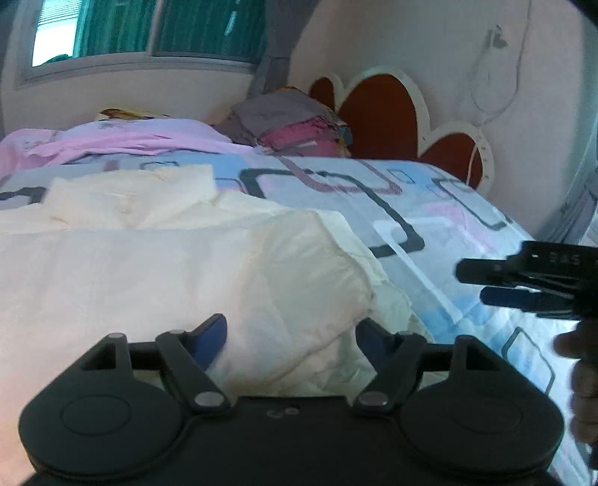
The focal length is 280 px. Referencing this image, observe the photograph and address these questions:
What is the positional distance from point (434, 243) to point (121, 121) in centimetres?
81.7

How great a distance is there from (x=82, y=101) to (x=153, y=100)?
46.8 centimetres

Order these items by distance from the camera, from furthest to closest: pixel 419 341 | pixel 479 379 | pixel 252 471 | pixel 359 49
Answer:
pixel 359 49 > pixel 419 341 > pixel 479 379 > pixel 252 471

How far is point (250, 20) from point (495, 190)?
68.11 inches

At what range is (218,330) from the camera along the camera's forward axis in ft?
0.420

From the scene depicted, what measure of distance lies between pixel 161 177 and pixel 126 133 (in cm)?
39.0

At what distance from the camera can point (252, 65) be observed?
1532 mm

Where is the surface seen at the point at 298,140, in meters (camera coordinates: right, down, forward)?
(0.023, -0.543, 1.253)

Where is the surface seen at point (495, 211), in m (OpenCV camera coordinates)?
(0.622, -0.135, 0.698)

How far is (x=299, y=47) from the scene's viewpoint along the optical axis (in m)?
1.516

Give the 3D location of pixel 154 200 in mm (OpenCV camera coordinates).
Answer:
(-150, -59, 273)

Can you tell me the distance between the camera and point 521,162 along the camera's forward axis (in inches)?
32.21

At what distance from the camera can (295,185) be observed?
0.449m

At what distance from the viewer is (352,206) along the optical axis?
0.437m

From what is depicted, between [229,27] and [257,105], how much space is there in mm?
627

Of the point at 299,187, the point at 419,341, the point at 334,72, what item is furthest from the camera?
the point at 334,72

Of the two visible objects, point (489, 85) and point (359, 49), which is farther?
point (359, 49)

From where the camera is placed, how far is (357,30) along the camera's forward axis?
1.355 meters

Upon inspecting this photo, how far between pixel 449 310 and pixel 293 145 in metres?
1.132

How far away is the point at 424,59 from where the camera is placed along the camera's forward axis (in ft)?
3.482

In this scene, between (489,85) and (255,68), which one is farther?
(255,68)

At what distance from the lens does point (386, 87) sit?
1.238 metres

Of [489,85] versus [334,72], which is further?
[334,72]
